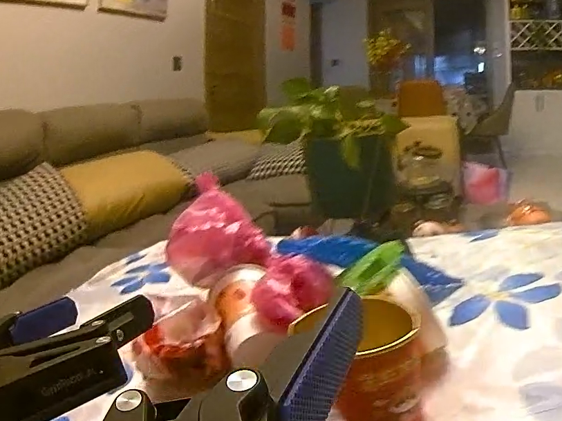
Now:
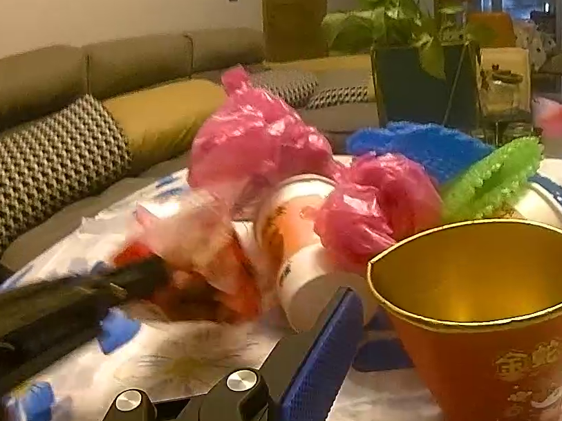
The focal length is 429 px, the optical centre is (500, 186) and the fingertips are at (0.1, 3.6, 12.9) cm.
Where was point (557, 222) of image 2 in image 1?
[411, 296]
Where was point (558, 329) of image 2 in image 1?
[388, 360]
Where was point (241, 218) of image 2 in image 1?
[200, 285]
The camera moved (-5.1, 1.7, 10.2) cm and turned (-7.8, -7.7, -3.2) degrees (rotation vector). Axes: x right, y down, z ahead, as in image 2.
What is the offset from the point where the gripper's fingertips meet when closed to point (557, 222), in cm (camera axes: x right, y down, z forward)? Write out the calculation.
Match in image 1: (411, 296)
Lens distortion: small
Corrected for the turn = (411, 296) rotated by (7.8, 7.7, 3.2) degrees = (467, 231)
Parallax in x = 467 - 557 = -90 px
Pixels from centre = 467 - 500 = -33 px
Depth = (focal length * move right - pixels from centre * move ahead) / parallax = (429 * (-5.1) - (-33) * 10.2) / (-90) = (-2187.9 - (-336.6)) / (-90) = -1851.3 / (-90) = 20.6 cm
Right of the camera = (x - centre x) * depth / focal length = (557 - 500) * 20.6 / 429 = 2.7 cm
Down from the camera = (y - centre y) * depth / focal length = (222 - 186) * 20.6 / 429 = 1.7 cm
From the fingertips = (right, down, depth) - fingertips = (2.7, 1.7, 20.6) - (0.1, 3.6, 12.9) = (2.6, -1.9, 7.7) cm
Between the fingers? no
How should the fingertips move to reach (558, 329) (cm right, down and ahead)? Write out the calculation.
Match in image 1: (388, 360)
Lens distortion: too large to triangulate
Estimated depth ≈ 12.3 cm
Right of the camera ≈ 1.8 cm
Down from the camera ≈ 4.3 cm
From the fingertips = (right, down, depth) - fingertips = (1.8, 4.3, 12.3) - (0.1, 3.6, 12.9) = (1.7, 0.7, -0.6) cm
Between the fingers? yes
